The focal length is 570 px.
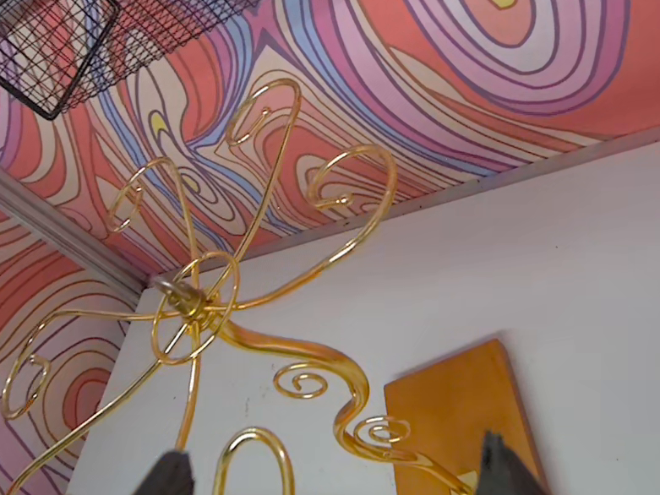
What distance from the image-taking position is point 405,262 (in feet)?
2.194

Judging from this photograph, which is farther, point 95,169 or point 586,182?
point 95,169

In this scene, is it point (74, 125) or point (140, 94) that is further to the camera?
point (74, 125)

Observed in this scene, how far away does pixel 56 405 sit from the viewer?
0.896m

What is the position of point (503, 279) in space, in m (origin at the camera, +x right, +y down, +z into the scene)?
(0.172, 0.026, 0.578)

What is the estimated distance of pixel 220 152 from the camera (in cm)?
74.1

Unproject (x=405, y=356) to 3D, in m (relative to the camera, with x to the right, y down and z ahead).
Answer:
(0.076, 0.100, 0.603)

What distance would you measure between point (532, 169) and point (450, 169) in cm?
9.8

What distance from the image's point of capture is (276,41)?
590 mm

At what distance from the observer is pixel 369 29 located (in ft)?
1.832

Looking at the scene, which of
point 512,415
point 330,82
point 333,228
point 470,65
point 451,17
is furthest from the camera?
point 333,228

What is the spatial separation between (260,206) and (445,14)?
37.8cm

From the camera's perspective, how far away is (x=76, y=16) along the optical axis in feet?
1.984

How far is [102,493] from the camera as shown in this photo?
2.542ft

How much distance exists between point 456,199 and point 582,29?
228 millimetres

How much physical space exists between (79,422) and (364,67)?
68.5cm

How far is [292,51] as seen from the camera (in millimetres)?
597
